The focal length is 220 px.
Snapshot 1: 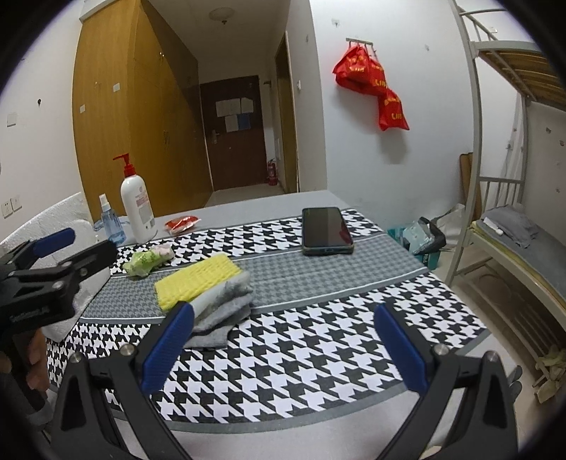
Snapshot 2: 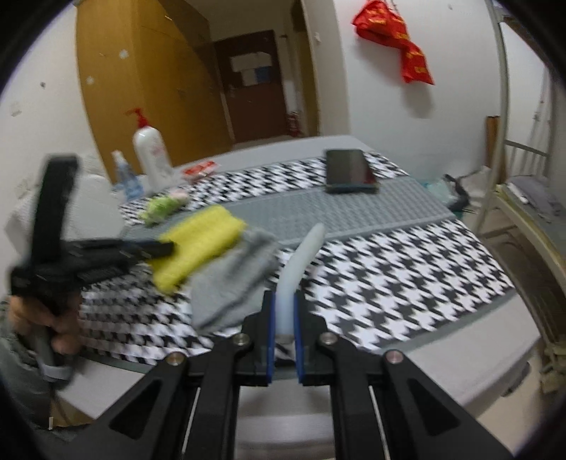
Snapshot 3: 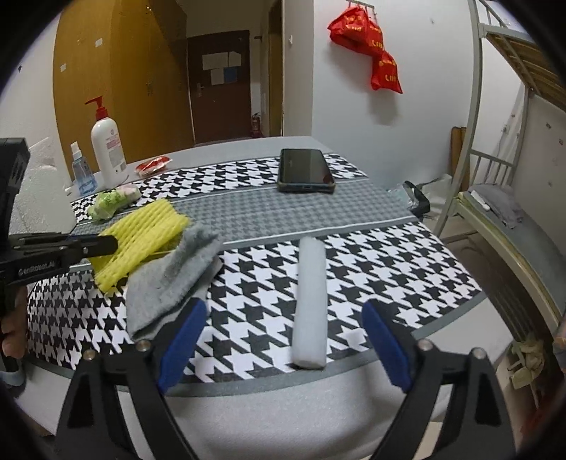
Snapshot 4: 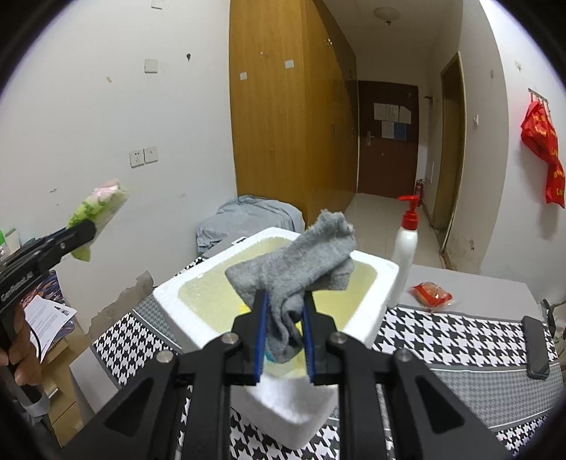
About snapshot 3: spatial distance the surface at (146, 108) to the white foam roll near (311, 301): 211.8cm
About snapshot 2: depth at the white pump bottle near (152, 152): 35.6cm
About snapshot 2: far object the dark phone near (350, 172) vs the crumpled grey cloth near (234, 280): The dark phone
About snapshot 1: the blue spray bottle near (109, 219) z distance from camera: 39.4cm
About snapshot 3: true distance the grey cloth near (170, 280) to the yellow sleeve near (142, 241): 6.2cm
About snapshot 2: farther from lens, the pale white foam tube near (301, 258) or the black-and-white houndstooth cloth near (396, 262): The black-and-white houndstooth cloth
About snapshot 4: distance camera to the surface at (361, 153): 335.7cm
